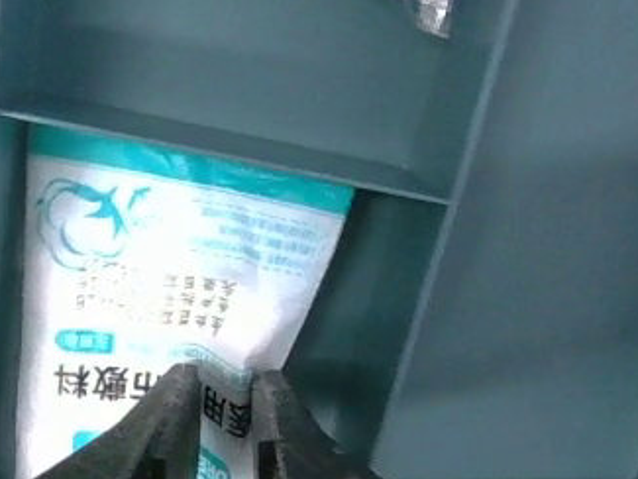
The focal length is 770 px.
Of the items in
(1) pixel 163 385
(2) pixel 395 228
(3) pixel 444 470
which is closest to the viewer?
(1) pixel 163 385

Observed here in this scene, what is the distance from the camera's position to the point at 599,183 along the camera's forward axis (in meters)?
0.160

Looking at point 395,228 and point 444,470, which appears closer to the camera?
point 395,228

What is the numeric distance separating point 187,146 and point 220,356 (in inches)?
1.58

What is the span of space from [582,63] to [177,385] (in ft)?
0.318

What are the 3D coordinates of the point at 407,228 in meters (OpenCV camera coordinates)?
(0.016, -0.002, 0.147)

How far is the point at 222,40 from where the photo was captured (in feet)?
0.458

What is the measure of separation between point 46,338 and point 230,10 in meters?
0.067

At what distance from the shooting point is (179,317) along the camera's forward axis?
13.9 centimetres

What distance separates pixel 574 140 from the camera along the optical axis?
15.7 cm

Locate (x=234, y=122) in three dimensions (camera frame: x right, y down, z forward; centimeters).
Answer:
(-1.6, -2.1, 14.4)

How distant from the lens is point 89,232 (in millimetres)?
133

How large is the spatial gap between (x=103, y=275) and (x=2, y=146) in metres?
0.029

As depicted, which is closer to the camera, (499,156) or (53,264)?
(53,264)

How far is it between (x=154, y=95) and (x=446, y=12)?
0.054 metres

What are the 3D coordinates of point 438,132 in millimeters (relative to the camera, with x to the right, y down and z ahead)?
(21, -19, 142)

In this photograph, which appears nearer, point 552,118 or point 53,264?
point 53,264

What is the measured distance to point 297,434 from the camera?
105 millimetres

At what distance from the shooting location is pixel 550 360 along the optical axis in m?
0.169

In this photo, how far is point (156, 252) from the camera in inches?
5.33

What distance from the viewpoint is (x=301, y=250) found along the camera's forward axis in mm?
143

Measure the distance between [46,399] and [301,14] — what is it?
0.084 metres

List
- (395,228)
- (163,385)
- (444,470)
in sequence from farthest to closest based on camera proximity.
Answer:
1. (444,470)
2. (395,228)
3. (163,385)
